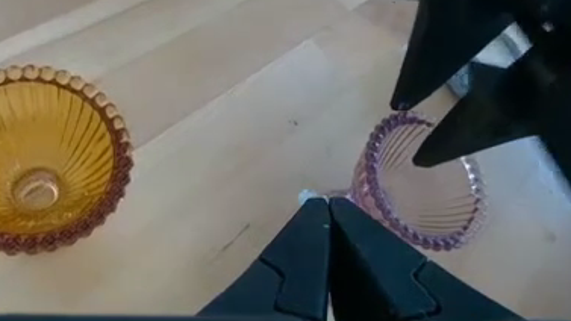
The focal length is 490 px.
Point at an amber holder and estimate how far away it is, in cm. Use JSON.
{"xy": [21, 155], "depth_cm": 20.7}
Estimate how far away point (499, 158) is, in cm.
38.4
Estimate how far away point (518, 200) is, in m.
0.375
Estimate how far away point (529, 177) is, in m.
0.389
